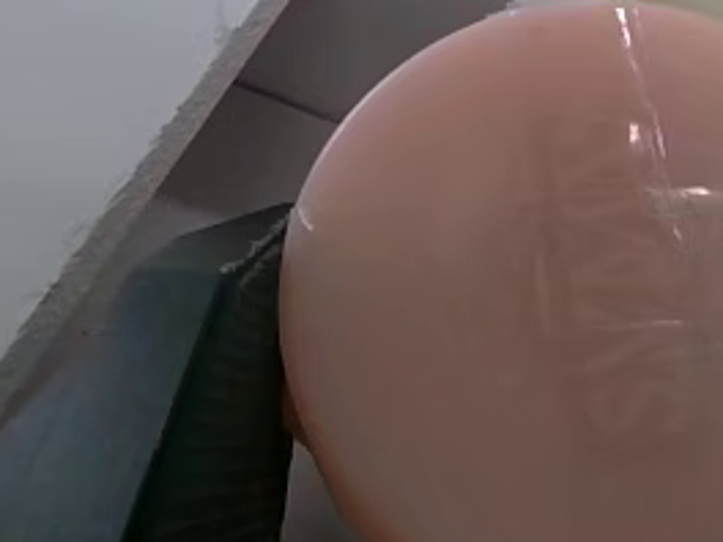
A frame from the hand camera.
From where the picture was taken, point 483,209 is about 3.5 inches away.
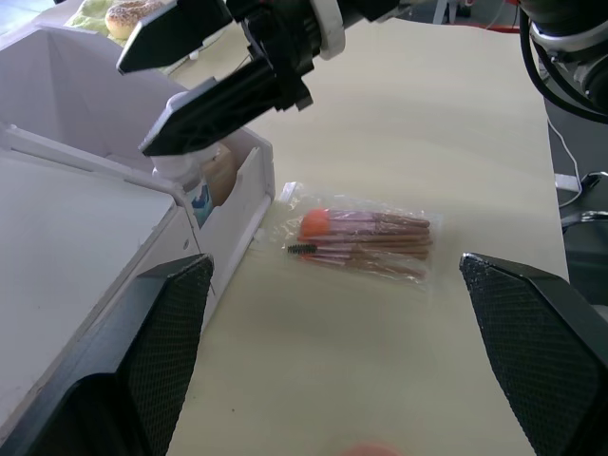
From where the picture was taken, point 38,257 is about 6.5 inches away.
